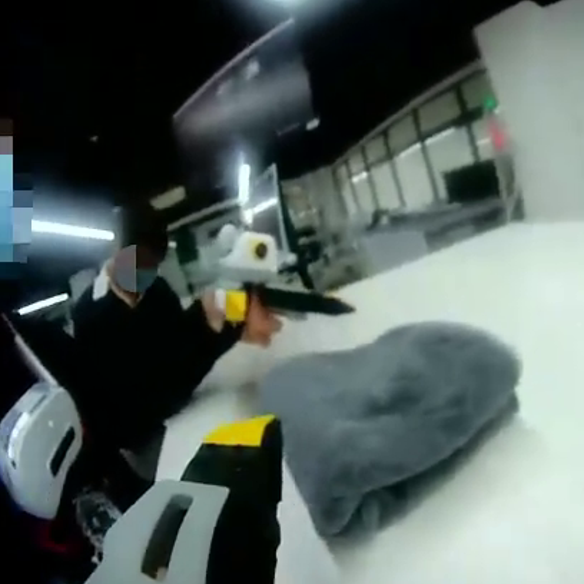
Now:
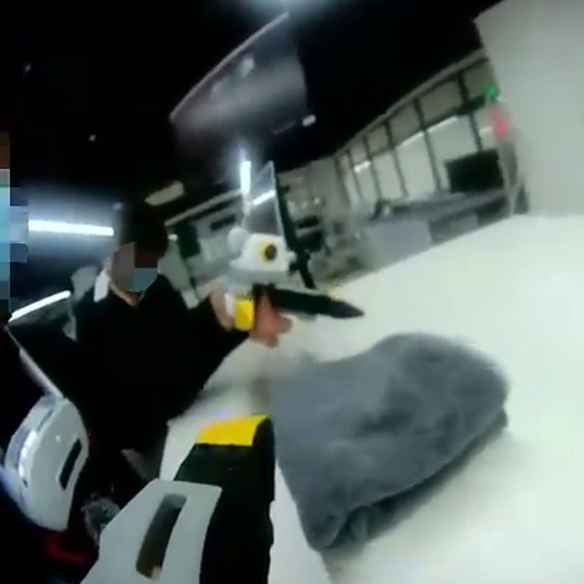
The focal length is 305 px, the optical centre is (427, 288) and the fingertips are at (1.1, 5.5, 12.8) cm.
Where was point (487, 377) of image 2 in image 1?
[497, 357]
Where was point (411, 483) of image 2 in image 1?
[423, 465]
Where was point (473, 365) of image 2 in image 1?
[482, 346]
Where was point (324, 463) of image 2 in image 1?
[331, 443]
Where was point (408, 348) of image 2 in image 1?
[415, 334]
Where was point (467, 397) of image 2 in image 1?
[478, 377]
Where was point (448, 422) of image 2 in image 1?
[460, 402]
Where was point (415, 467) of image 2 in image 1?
[426, 448]
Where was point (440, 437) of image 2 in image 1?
[451, 417]
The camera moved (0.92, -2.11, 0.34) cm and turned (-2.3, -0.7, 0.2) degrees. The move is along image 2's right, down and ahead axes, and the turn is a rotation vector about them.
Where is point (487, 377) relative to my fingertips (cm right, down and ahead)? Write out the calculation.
In image 1: (497, 357)
Lens distortion: small
Corrected for the turn = (497, 357) rotated by (2.3, 0.7, -0.2) degrees = (501, 344)
Shift in y = 344 - 377 = -33 px
Pixels from centre = 344 - 288 = 56 px
Depth = (focal length * move down - pixels from centre * move ahead) / shift = (305 * (-2.11) - 56 * 0.34) / (-33) = (-643.55 - 19.04) / (-33) = -662.59 / (-33) = 20.1 cm
Right of the camera ~ 4.2 cm
Down from the camera ~ 6.1 cm
From the fingertips = (right, down, depth) - fingertips = (4.2, 6.1, 20.1) - (1.1, 5.5, 12.8) = (3.1, 0.6, 7.3) cm
Between the fingers? no
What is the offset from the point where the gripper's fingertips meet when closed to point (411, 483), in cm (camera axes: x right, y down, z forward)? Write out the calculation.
In image 1: (423, 465)
Lens distortion: too large to triangulate
Estimated depth ~ 16.0 cm
Right of the camera ~ -1.0 cm
Down from the camera ~ 12.0 cm
From the fingertips = (right, down, depth) - fingertips = (-1.0, 12.0, 16.0) - (1.1, 5.5, 12.8) = (-2.1, 6.5, 3.2) cm
Between the fingers? no
